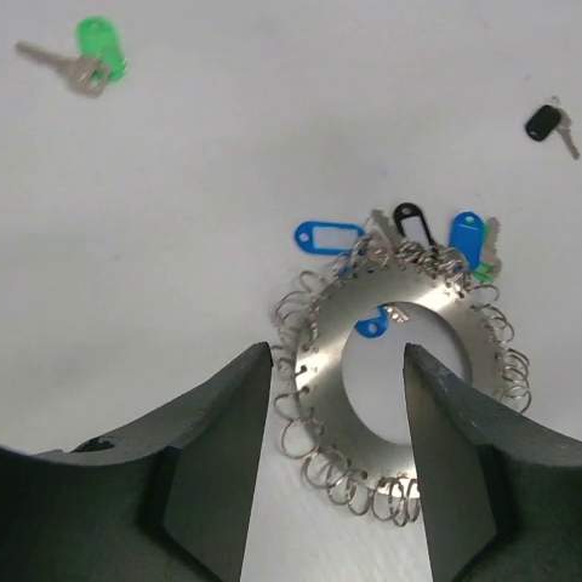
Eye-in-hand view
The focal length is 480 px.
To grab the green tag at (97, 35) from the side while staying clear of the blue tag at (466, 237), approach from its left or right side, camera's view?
left
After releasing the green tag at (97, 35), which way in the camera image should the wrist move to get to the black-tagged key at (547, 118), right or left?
right
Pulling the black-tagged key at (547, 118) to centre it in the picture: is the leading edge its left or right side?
left
